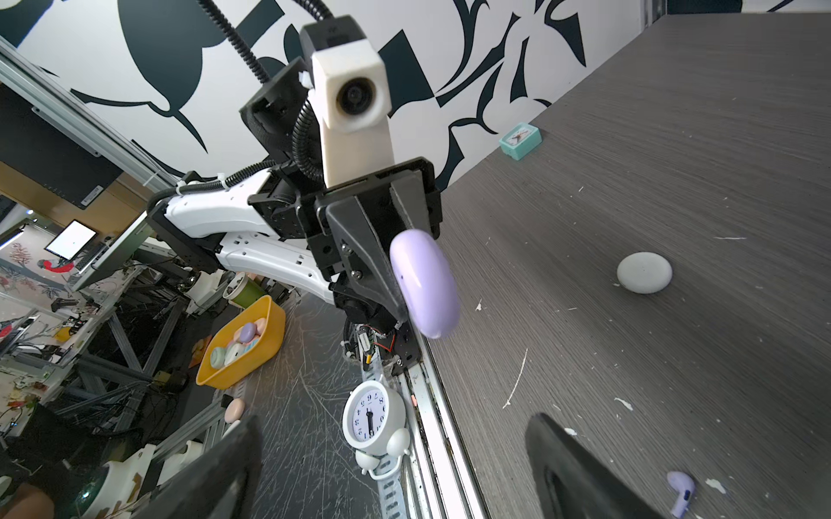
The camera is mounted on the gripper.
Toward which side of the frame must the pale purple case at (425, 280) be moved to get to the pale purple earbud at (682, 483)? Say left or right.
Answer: right
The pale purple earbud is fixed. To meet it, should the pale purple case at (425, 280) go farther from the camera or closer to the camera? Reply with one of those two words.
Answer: farther
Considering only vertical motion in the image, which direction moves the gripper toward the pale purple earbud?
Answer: down
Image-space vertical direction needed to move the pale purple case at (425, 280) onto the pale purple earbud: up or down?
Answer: down
